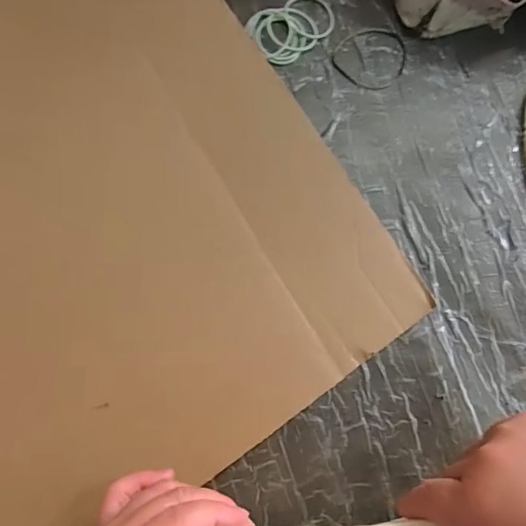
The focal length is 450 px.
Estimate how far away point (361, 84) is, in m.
0.379
